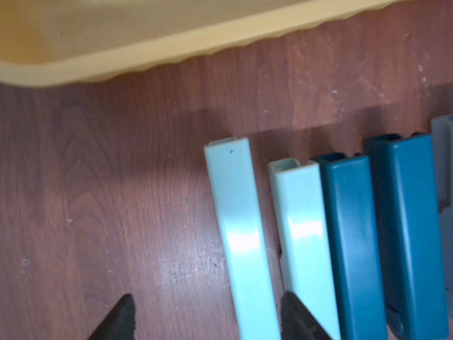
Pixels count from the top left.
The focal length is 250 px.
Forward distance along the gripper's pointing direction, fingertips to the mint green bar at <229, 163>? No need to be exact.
3 inches
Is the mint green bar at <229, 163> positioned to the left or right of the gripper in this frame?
right
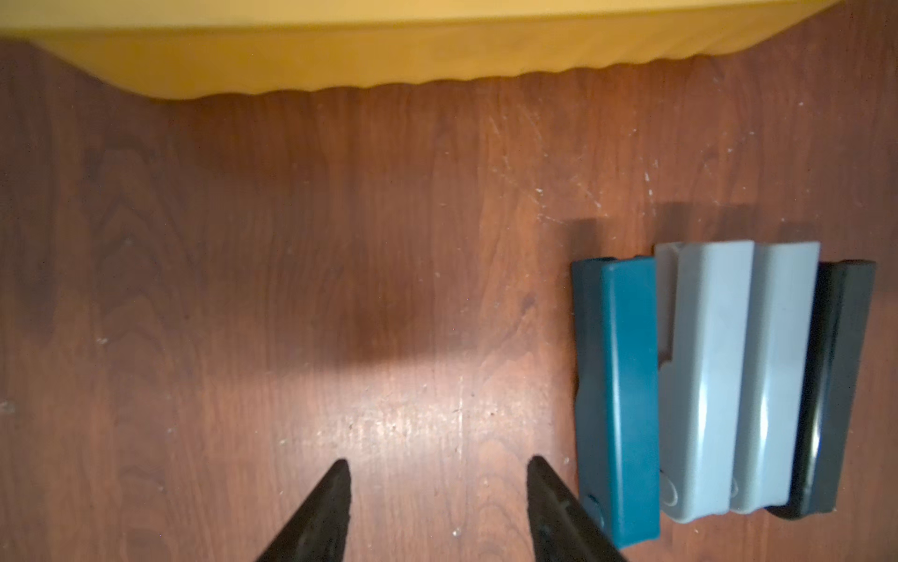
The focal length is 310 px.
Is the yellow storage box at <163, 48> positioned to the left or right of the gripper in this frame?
left
